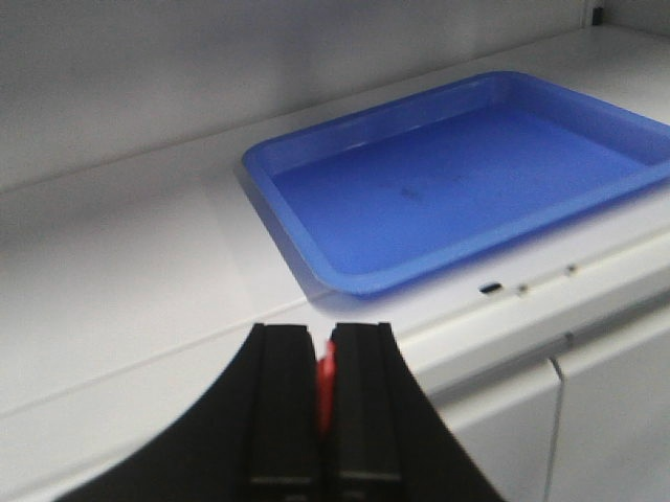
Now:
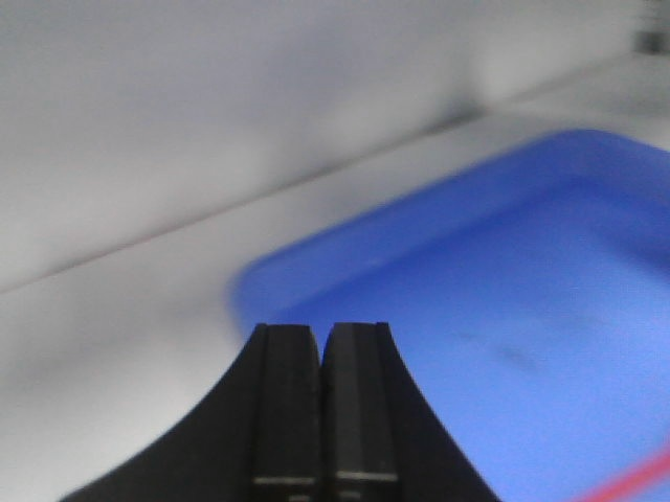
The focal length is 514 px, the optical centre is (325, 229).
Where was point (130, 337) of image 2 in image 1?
[183, 188]
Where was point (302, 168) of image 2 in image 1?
[306, 98]
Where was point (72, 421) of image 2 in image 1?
[150, 225]
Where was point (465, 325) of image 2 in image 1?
[390, 181]
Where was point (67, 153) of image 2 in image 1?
[145, 72]
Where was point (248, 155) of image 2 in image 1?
[267, 84]
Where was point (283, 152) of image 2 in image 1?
[293, 84]
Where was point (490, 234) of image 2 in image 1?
[423, 137]
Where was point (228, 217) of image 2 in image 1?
[251, 128]
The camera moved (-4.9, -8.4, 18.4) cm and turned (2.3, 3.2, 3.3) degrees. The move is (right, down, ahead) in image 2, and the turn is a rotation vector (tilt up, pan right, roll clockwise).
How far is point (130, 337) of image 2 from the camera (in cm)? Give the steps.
Match in image 1: (183, 188)
Lens distortion: small
Without the rotation = (183, 188) rotated by (-2.3, -3.2, -3.3) degrees = (150, 217)
Parallax in y = 217 - 337 = -120 px
Pixels from centre = 217 - 229 = -12 px
Depth = (focal length * move down - pixels from centre * move ahead) / parallax = (514 * (-8.4) - (-12) * 18.4) / (-120) = (-4317.6 - (-220.8)) / (-120) = -4096.8 / (-120) = 34.1 cm
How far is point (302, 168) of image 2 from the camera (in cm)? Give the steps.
Match in image 1: (306, 98)
Lens distortion: small
Without the rotation = (306, 98) rotated by (-2.3, -3.2, -3.3) degrees = (271, 121)
Parallax in y = 121 - 168 = -47 px
Pixels from centre = 121 - 229 = -108 px
Depth = (focal length * move down - pixels from centre * move ahead) / parallax = (514 * (-8.4) - (-108) * 18.4) / (-47) = (-4317.6 - (-1987.2)) / (-47) = -2330.4 / (-47) = 49.6 cm
